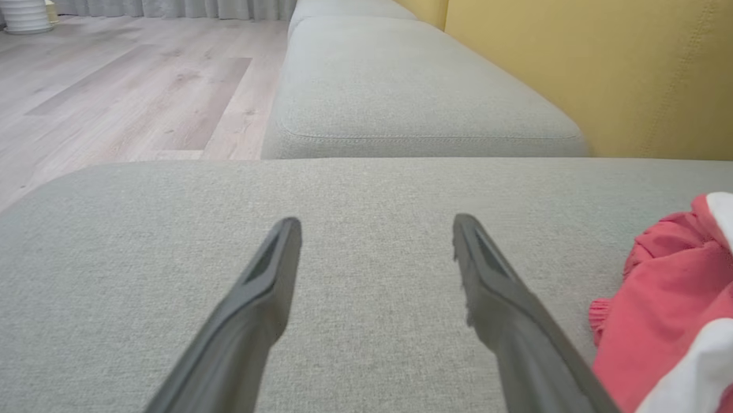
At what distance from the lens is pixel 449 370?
0.713 ft

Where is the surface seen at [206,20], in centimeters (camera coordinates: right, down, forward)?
(-138.7, -161.5, 328.0)

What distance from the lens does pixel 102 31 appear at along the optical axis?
2714 mm

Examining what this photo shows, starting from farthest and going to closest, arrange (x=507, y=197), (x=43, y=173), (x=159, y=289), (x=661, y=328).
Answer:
(x=43, y=173), (x=507, y=197), (x=159, y=289), (x=661, y=328)

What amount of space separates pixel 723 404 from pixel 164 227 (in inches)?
14.33

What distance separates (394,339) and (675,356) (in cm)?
14.0

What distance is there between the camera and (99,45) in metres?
2.36

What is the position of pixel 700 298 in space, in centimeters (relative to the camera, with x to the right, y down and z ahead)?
(16.6, 4.6, 18.4)

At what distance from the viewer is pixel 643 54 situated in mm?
594

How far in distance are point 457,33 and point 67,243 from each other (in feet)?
4.53

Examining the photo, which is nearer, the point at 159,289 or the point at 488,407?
the point at 488,407

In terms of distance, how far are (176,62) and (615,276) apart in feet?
7.72

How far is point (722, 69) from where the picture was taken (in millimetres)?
537

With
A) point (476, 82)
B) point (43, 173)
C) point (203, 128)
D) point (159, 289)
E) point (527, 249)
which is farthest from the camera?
point (203, 128)

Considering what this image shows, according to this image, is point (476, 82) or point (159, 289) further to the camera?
point (476, 82)

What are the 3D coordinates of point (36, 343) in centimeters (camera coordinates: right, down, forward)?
(-19.6, 8.1, 22.6)

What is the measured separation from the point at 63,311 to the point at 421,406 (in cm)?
23.0

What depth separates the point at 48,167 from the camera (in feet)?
3.67

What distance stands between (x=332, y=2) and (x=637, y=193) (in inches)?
71.62

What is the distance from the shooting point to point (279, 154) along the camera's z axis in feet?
2.00

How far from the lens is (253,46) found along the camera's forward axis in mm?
2538

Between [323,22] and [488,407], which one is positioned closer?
[488,407]

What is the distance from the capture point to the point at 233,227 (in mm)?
318
